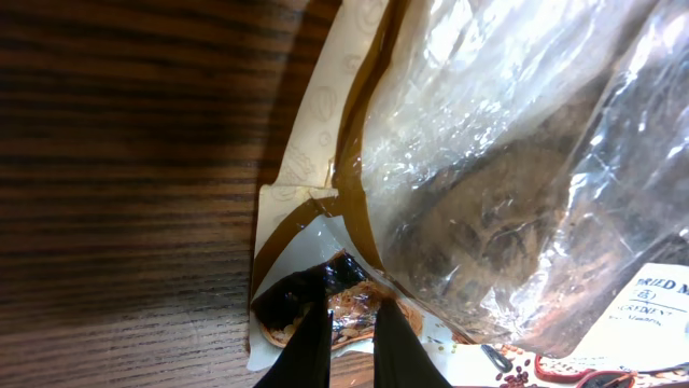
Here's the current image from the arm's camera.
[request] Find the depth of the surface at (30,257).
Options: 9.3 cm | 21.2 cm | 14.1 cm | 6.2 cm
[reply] 6.2 cm
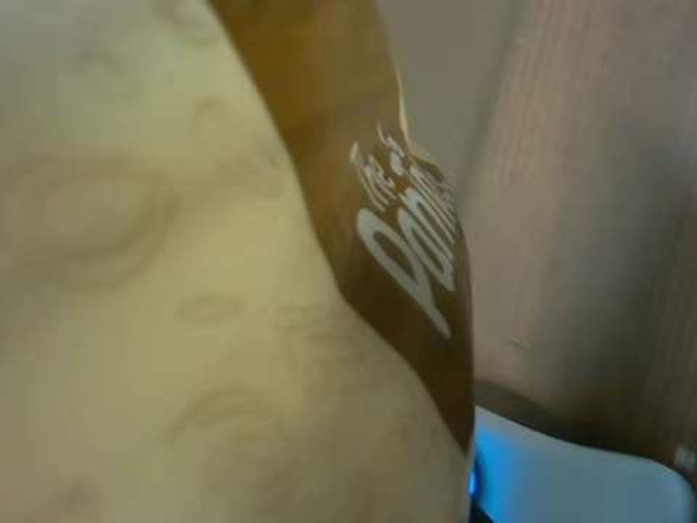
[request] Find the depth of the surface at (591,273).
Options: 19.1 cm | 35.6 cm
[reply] 19.1 cm
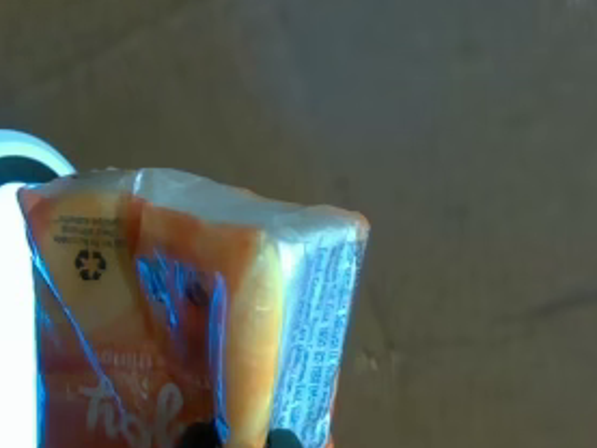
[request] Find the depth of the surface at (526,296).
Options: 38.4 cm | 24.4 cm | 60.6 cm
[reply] 24.4 cm
